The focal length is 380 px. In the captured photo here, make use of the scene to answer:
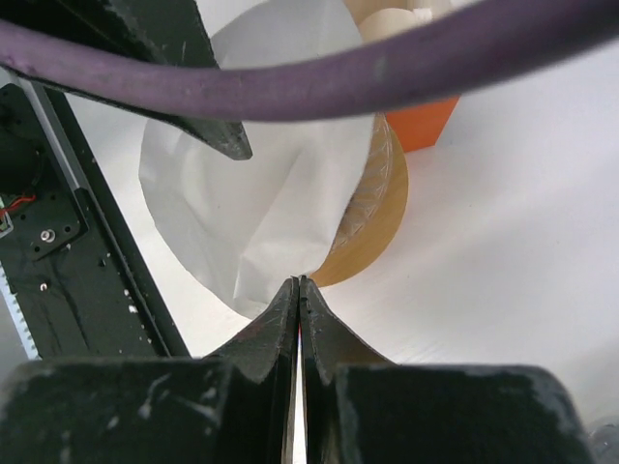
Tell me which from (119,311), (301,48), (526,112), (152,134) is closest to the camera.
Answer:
(301,48)

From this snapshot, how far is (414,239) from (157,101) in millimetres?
302

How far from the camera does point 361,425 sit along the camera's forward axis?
0.030 metres

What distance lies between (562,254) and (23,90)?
579 mm

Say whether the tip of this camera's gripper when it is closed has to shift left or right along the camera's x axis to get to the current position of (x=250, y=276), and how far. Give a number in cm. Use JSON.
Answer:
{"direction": "left", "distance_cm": 2.0}

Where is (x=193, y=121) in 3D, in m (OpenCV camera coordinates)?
(-0.036, -0.036, 0.119)

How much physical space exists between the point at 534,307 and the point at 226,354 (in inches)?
12.66

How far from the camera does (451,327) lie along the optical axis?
0.328 metres

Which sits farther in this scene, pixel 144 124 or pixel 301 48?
pixel 144 124

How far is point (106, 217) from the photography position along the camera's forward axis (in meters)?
0.398

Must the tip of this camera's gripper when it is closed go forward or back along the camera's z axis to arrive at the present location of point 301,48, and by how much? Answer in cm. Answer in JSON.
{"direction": "back", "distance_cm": 1.9}

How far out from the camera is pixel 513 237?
0.328 m

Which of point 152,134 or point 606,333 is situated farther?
point 606,333

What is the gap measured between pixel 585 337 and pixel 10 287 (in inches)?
21.75

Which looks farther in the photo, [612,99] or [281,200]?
[612,99]

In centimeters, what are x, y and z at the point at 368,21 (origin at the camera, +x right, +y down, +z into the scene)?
(5.1, -18.4, 32.4)

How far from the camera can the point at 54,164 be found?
1.320ft

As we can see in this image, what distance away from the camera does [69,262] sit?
1.285 ft

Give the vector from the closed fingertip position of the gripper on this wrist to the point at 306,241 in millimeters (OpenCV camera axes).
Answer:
(2, -18, 6)

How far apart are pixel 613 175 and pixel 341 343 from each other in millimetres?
354

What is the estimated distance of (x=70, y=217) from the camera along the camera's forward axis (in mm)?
391

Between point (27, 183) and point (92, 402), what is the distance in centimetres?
46.2

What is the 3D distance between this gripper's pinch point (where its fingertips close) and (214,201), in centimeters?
5.0

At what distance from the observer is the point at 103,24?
0.087 meters

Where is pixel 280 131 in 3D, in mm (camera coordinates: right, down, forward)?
(-12, -43, 156)

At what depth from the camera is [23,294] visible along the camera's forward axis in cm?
39.4

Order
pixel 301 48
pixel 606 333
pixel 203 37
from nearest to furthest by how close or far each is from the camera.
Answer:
1. pixel 203 37
2. pixel 301 48
3. pixel 606 333
